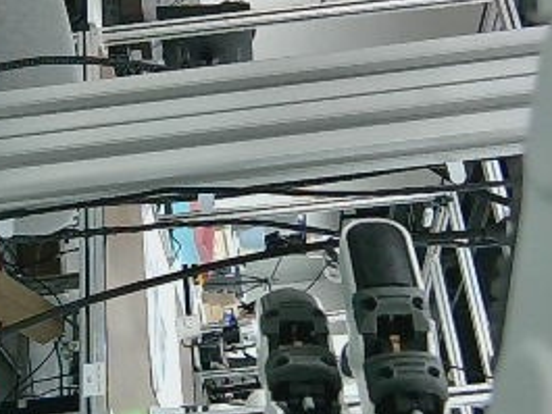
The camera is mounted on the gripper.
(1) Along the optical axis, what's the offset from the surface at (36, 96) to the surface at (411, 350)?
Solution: Approximately -11.1 inches.
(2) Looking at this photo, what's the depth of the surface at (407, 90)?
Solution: Approximately 19.5 inches.
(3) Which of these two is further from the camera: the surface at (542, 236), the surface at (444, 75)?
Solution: The surface at (444, 75).
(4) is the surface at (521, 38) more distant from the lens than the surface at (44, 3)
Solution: No.
